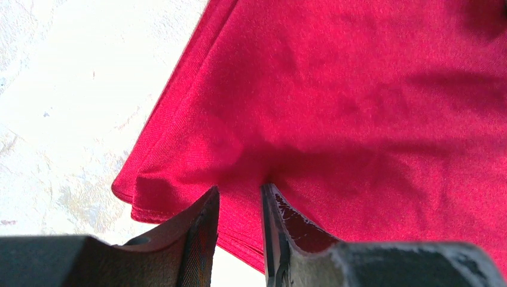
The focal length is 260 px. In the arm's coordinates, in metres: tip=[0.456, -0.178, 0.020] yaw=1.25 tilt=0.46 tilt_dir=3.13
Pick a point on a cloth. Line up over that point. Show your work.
Cloth: pixel (333, 98)
Spot straight below the gripper: (244, 187)
Offset right in the image ≈ 0.044 m
Offset up in the image ≈ 0.054 m
Image right, in the arm's axes = (cos(yaw), sin(yaw)) = (cos(1.25), sin(1.25)) = (0.315, 0.949)
Image up, in the arm's axes = (-sin(yaw), cos(yaw)) = (-0.949, 0.315)
Move = offset right × image right + offset up × image up = 0.044 × (0.315, 0.949) + 0.054 × (-0.949, 0.315) = (-0.037, 0.059) m
Target = tip + move = (0.456, -0.178) + (-0.037, 0.059) = (0.419, -0.119) m
Distance to move = √((-0.037)² + 0.059²) = 0.070 m
Lined up before the move (within 0.02 m)? 0.070 ≥ 0.02, so no
